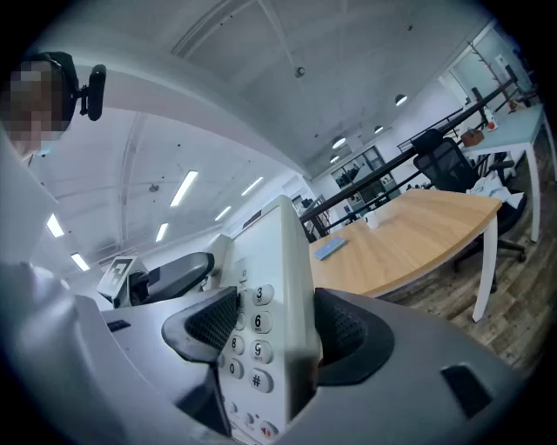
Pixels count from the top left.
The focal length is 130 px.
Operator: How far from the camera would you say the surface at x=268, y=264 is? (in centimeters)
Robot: 9.2 centimeters or so.
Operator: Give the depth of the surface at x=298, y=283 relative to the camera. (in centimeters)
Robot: It's about 7.6 centimeters away.
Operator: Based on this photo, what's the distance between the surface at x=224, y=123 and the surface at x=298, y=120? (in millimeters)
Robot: Somewhere around 3025 millimeters.
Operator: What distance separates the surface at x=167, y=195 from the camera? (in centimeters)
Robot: About 321.9 centimeters.
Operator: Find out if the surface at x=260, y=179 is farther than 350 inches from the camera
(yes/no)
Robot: no
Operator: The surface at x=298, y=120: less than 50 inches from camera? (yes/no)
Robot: no
